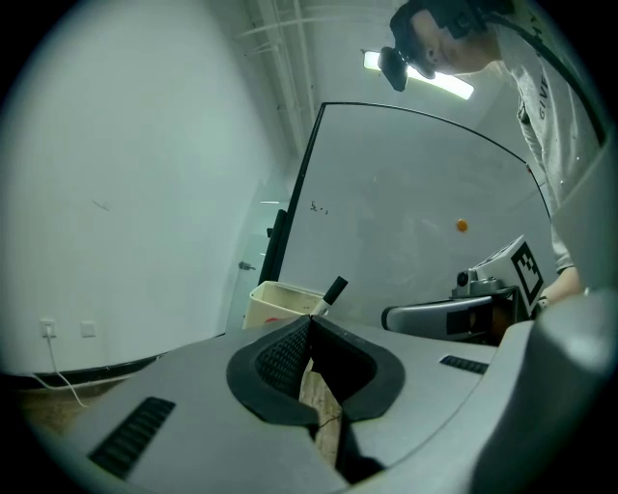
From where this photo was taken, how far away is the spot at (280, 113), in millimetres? 2167
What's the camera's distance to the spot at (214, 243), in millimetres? 1436
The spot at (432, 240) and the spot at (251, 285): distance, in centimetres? 214
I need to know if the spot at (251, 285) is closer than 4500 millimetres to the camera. yes
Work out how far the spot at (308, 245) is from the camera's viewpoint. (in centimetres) 33
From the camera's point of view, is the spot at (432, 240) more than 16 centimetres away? yes
